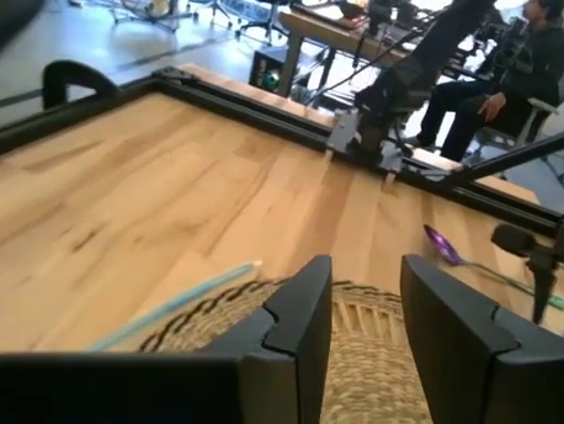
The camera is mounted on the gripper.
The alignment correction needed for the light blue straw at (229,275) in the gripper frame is 10.8 cm to the left and 13.4 cm down.
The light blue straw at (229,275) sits 37.6 cm from the camera.
